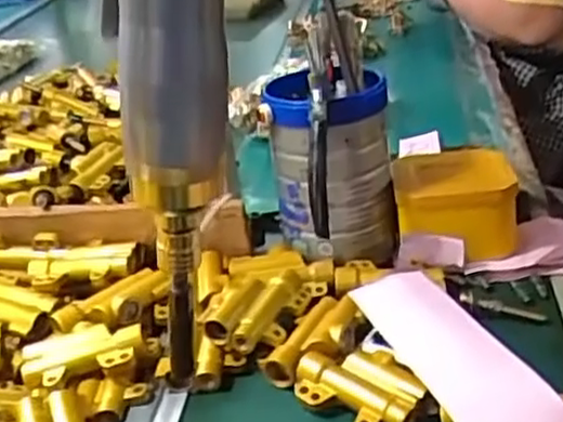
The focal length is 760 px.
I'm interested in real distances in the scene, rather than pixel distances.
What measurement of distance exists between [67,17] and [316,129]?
163.0cm

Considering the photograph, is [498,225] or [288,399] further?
[498,225]

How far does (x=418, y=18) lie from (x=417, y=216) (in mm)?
879

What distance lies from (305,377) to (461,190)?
202 millimetres

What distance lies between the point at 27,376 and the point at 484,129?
0.570 metres

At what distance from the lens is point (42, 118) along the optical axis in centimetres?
97.6

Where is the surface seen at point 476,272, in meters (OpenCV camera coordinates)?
(0.159, 0.050, 0.616)

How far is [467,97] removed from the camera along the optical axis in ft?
3.211

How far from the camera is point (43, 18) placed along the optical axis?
188.2 cm

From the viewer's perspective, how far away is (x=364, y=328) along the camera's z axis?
0.560 metres

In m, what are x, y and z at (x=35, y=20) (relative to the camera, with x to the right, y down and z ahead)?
(-0.598, -0.466, 1.874)

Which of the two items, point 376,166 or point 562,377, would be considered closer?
point 562,377

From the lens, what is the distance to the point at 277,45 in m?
1.350

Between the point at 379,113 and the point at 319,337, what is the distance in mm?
181

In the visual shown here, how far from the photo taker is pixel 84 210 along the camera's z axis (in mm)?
668

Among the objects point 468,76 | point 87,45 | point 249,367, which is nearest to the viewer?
point 249,367

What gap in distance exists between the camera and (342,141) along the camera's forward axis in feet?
1.936

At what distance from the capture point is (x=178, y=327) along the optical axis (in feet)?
1.167

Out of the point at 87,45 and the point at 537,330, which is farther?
the point at 87,45

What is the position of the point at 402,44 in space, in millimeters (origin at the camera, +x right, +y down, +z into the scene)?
(202, -277, 1251)

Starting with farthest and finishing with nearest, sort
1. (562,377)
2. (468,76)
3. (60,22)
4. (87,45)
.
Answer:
1. (60,22)
2. (87,45)
3. (468,76)
4. (562,377)

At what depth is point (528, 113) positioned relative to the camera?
3.840ft

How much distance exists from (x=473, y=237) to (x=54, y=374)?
33.1 centimetres
